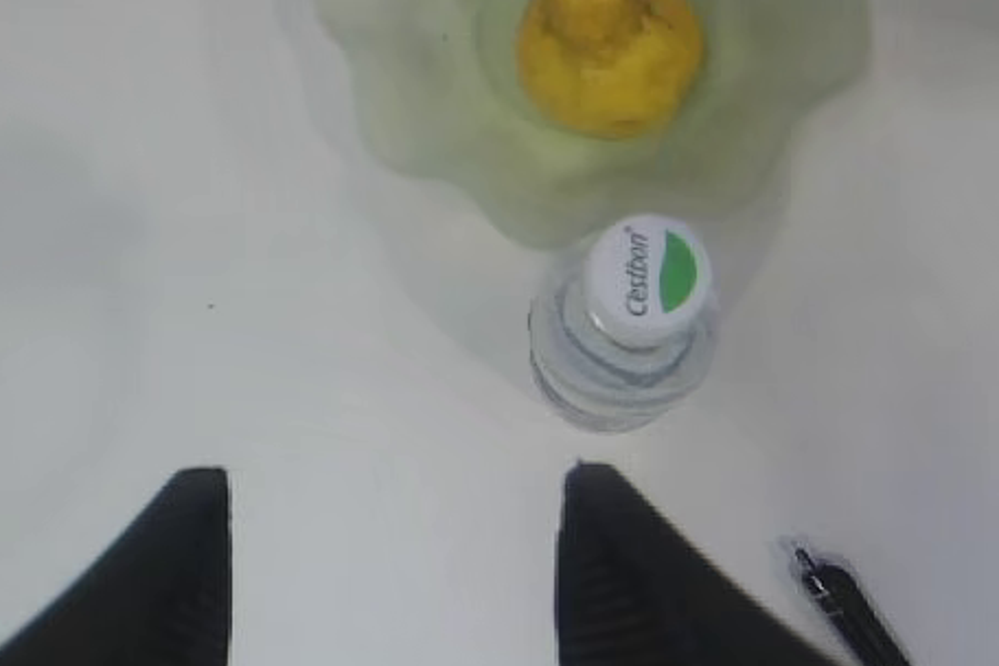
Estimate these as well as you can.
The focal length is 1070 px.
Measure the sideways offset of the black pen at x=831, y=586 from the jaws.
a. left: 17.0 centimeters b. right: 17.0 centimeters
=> b. right: 17.0 centimeters
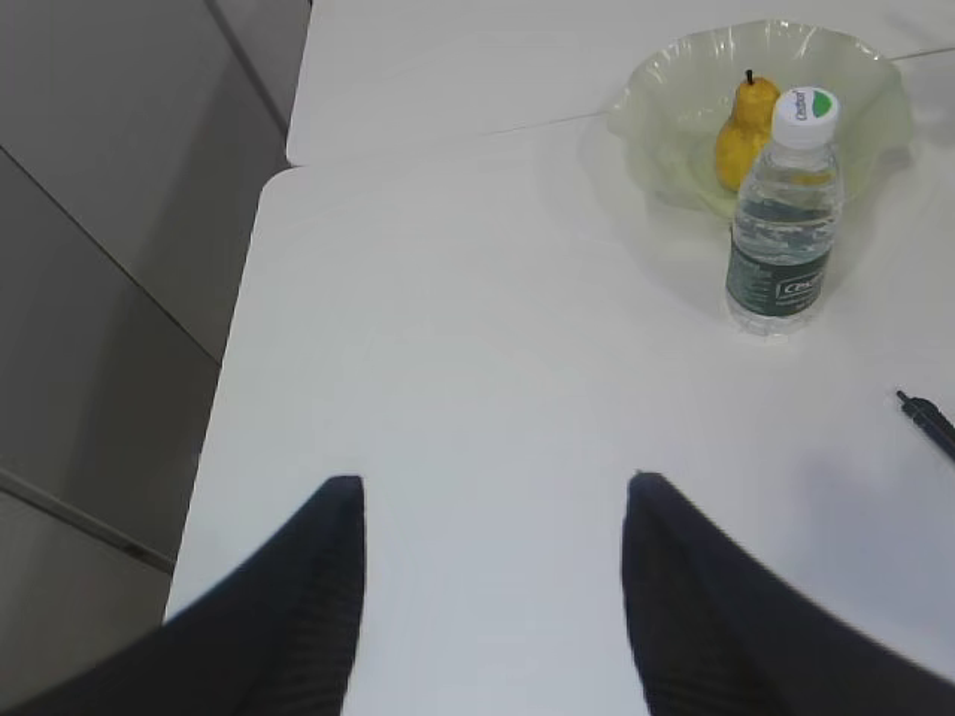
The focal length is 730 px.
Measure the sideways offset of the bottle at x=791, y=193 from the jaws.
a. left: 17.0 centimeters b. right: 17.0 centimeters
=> b. right: 17.0 centimeters
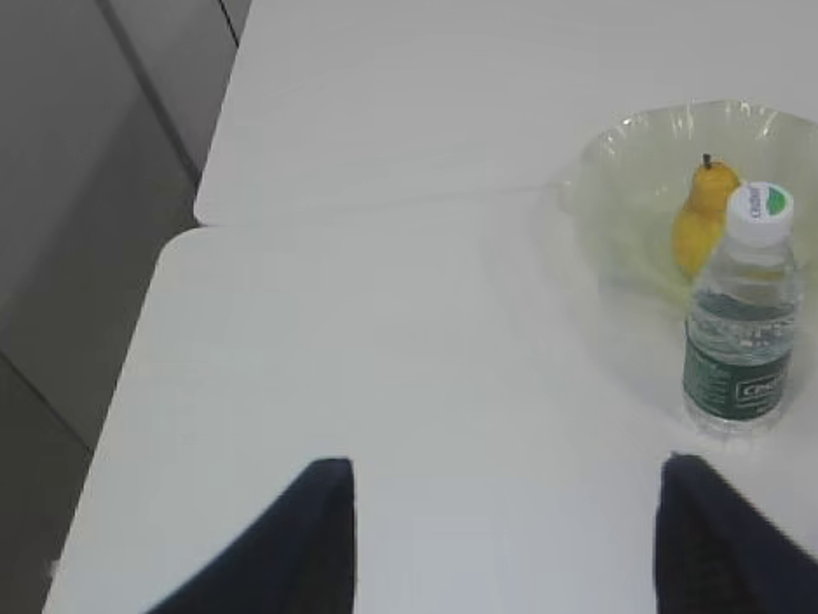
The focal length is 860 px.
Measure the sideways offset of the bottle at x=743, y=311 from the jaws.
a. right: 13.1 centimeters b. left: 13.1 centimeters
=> a. right: 13.1 centimeters
